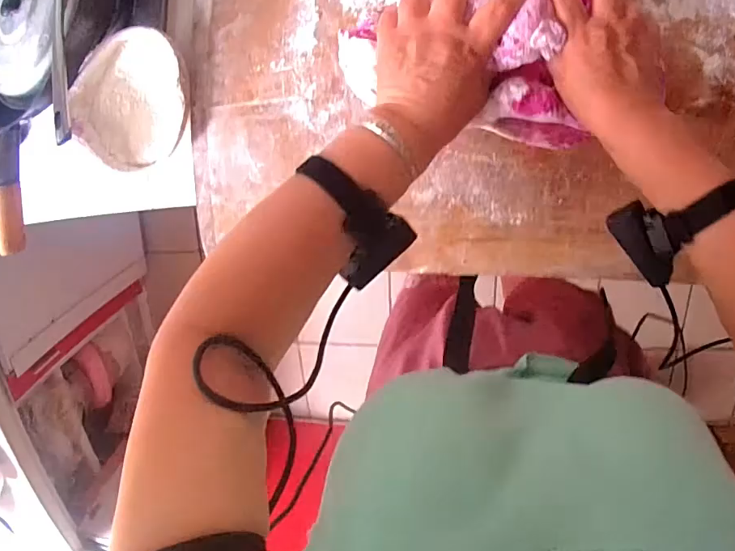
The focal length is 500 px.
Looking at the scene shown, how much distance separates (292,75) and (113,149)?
234mm

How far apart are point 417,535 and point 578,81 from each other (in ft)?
1.123

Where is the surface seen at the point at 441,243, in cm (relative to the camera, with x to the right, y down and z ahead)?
(7.6, -3.3, 51.3)

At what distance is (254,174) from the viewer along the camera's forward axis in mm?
528

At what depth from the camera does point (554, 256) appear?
49.7 centimetres

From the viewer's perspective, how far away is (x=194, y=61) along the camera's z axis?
1.637 feet

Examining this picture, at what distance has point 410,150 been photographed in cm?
36.9

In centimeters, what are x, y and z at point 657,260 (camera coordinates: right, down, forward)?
(22.7, -1.5, 34.5)

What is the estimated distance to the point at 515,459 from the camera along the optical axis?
0.742 ft

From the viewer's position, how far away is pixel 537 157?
46.4 centimetres

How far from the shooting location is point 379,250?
1.338 feet

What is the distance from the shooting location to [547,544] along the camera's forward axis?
177 mm

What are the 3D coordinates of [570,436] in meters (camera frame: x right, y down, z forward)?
(0.106, 0.086, 0.239)

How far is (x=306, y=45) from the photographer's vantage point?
1.544 feet
